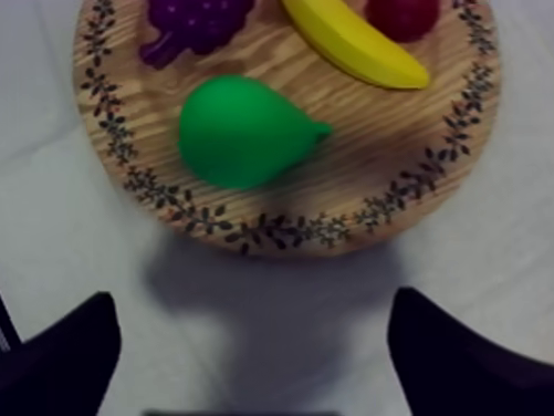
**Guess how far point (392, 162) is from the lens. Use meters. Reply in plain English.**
The distance between the lens and point (392, 162) is 0.262 m.

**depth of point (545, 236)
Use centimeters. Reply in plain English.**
The distance from the camera to point (545, 236) is 26.9 cm.

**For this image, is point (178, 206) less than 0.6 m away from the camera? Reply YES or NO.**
YES

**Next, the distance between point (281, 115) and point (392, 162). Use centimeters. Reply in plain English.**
As the crow flies, point (281, 115) to point (392, 162) is 8.0 cm.

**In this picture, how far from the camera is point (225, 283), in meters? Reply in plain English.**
The distance between the lens and point (225, 283) is 0.270 m.

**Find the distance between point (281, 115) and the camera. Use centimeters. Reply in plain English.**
The estimated depth of point (281, 115) from the camera is 22.9 cm.

